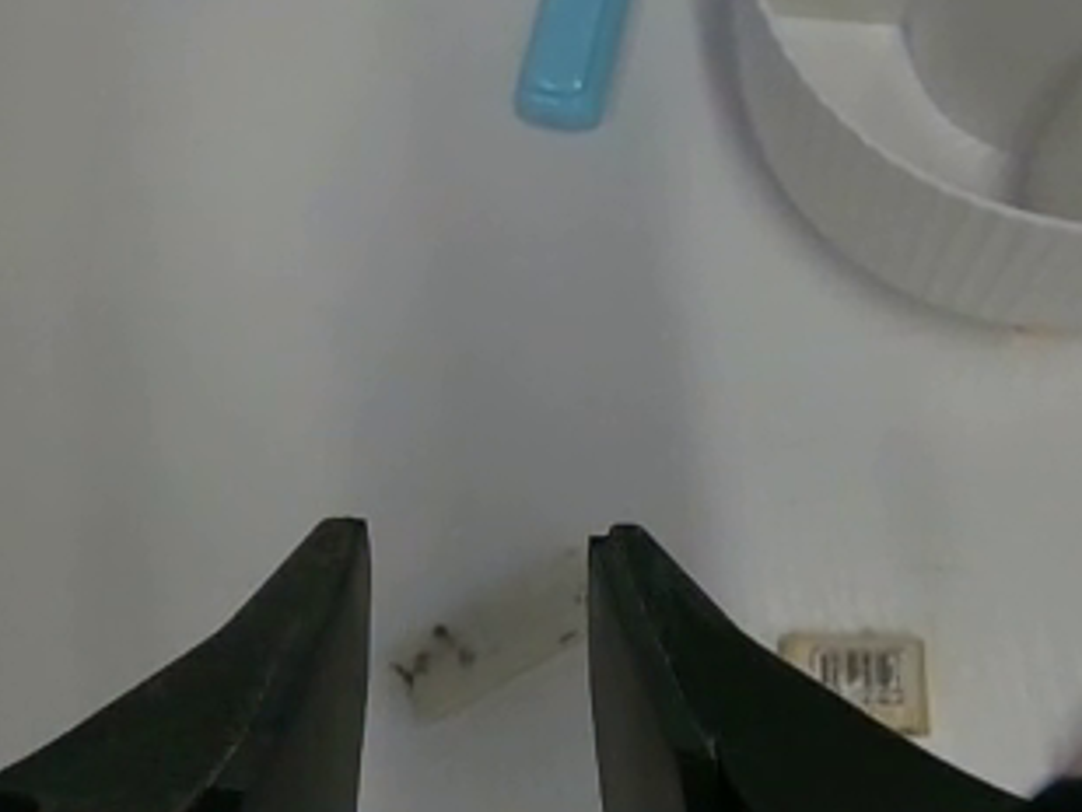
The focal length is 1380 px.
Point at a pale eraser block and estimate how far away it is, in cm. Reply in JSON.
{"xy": [495, 656], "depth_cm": 32.7}
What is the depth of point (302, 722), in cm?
10.7
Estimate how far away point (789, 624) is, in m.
0.329
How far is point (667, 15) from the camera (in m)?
0.372
